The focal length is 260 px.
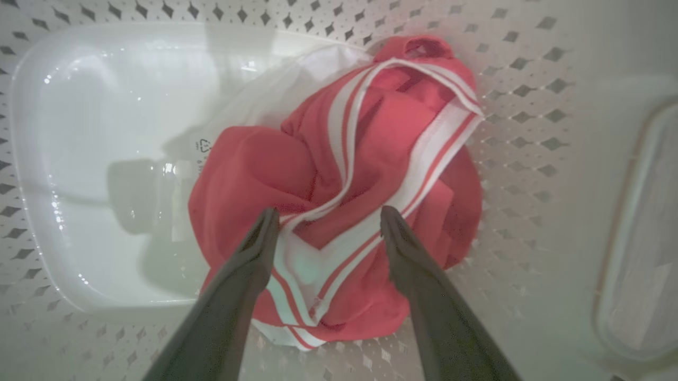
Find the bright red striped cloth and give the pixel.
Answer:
[371,158]

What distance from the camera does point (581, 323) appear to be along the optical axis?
0.338ft

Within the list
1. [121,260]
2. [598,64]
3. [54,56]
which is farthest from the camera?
[121,260]

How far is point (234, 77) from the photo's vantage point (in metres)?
0.165

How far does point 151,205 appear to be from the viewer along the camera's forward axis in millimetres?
168

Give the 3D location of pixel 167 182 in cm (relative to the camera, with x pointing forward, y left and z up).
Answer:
(16.8, 11.1, 0.0)

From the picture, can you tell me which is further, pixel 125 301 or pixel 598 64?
pixel 125 301

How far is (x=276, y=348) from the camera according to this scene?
16.8cm

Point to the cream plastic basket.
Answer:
(530,79)

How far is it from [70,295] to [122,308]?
32 millimetres

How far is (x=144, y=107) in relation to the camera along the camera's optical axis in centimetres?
15.6

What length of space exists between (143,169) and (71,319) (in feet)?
0.358

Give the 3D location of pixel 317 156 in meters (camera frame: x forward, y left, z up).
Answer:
(0.134, 0.010, 0.013)

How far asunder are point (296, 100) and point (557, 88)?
13.3 centimetres

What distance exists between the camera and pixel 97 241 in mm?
162

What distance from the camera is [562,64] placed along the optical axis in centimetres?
10.1

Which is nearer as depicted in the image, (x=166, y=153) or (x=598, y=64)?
(x=598, y=64)

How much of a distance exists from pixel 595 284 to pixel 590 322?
1.6cm

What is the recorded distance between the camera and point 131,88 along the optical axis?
15.1 centimetres
